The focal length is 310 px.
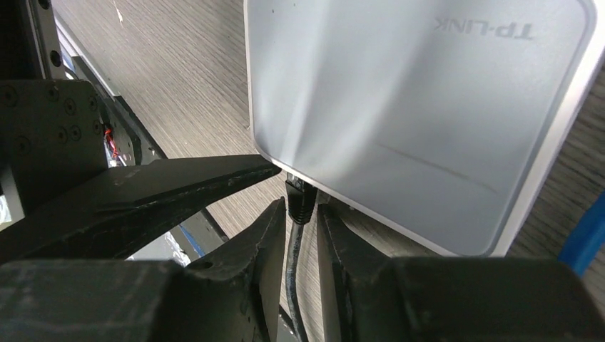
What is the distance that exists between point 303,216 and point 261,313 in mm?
62

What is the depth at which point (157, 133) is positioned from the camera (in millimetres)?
298

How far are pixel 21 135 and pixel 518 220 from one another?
0.14 m

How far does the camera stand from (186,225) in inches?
12.78

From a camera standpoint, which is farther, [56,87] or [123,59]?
[123,59]

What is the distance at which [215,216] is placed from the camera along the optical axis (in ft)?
0.86

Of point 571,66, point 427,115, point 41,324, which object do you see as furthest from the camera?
point 427,115

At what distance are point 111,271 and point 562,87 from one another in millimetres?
78

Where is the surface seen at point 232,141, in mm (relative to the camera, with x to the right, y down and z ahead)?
(-46, -20, 197)

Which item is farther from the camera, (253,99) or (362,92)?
(253,99)

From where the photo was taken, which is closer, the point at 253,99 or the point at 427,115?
the point at 427,115

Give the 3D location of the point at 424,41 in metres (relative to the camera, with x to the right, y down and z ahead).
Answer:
(0.029, -0.031, 0.073)

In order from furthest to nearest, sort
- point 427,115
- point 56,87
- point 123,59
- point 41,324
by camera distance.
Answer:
point 123,59, point 56,87, point 427,115, point 41,324

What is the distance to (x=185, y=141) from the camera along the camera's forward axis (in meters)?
0.26

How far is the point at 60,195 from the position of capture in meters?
0.11

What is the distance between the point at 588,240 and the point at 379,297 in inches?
2.56

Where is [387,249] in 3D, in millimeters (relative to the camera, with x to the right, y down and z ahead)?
(36, 33, 132)

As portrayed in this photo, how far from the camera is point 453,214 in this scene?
0.08 meters

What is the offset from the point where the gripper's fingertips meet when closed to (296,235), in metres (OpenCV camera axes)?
(-0.001, 0.017, 0.013)

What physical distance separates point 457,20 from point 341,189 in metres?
0.06

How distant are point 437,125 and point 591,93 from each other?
3.4 cm

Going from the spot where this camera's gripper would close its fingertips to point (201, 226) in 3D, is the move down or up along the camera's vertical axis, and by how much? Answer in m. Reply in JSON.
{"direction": "down", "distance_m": 0.036}

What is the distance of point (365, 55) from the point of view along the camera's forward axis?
0.09m

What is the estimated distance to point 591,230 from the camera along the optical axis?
7.3 cm

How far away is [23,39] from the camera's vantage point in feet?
0.37

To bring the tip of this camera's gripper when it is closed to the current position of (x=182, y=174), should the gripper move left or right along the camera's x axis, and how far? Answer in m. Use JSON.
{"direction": "left", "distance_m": 0.045}

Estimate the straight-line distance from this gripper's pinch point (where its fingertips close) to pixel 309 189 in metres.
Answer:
0.01
